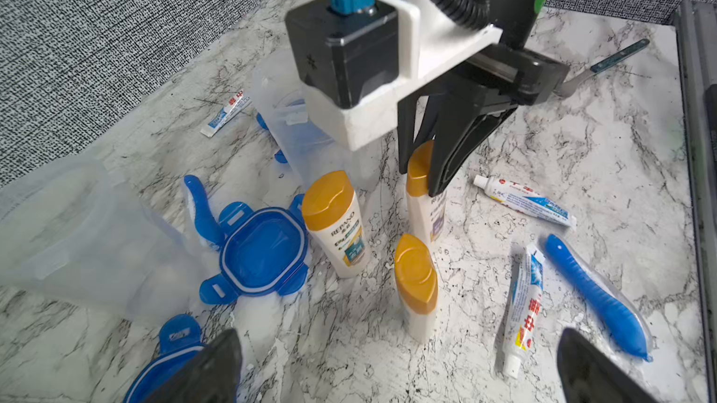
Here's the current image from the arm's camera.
Q: How far must I push the gripper forward so the fingertips line up with the bottle at (332,219)?
A: 4.5 inches
Q: How far is the bottle at (332,219) displaced sideways from the gripper fingers?
A: left 1.6 inches
